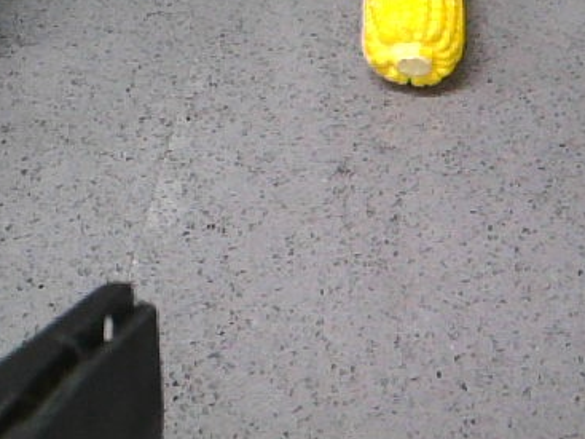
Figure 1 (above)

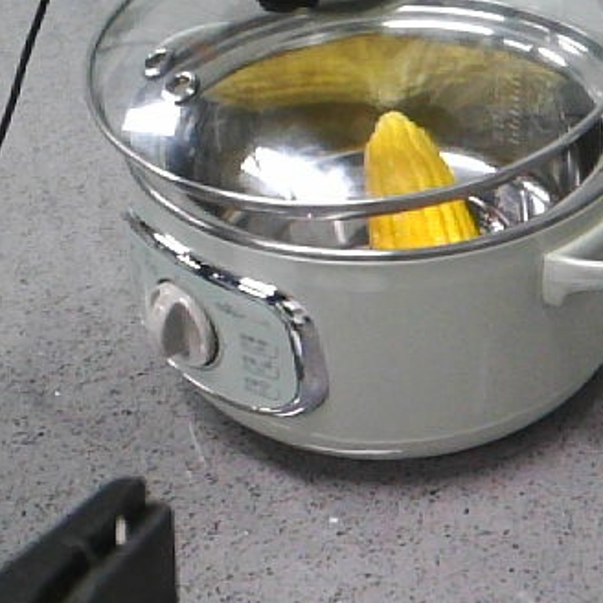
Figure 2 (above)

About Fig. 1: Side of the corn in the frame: right.
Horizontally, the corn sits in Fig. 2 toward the right.
